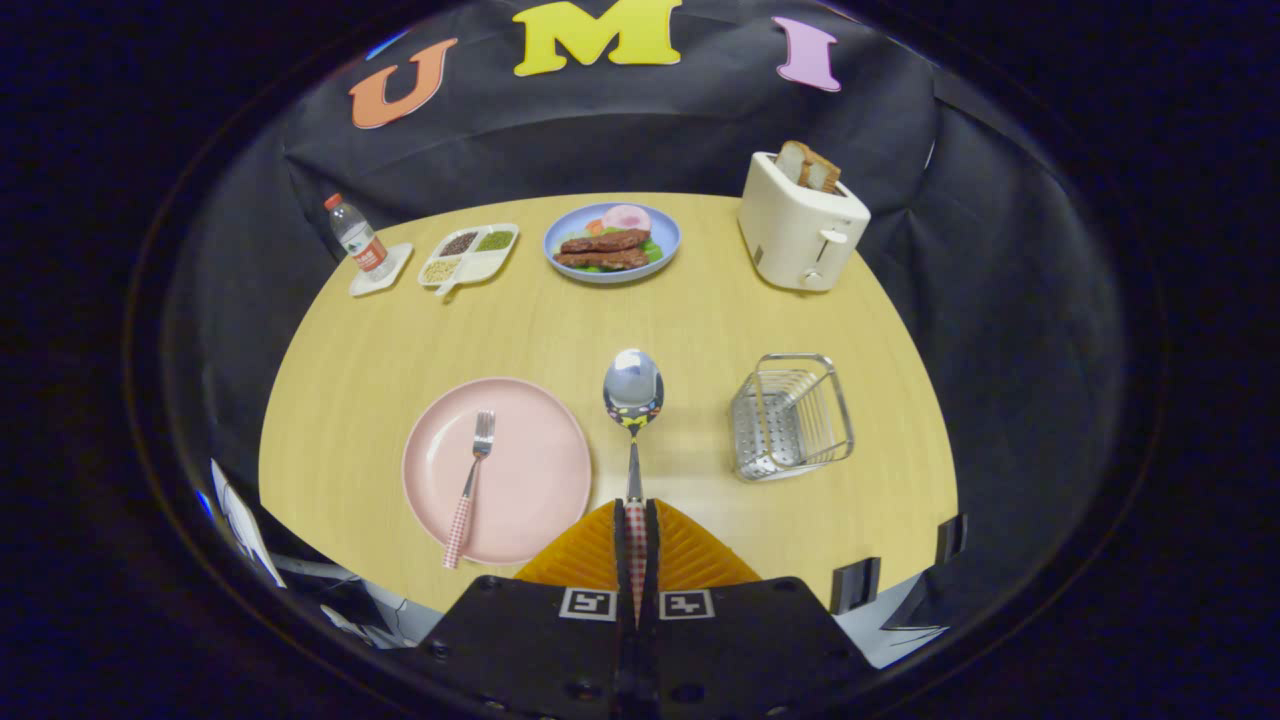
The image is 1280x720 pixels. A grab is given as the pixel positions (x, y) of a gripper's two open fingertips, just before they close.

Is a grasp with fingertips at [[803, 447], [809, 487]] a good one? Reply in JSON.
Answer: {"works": true}

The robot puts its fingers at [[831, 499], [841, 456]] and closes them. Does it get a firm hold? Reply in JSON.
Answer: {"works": false, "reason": "finger_hits_object"}

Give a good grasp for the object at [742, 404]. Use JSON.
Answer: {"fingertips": [[768, 496], [783, 445]]}

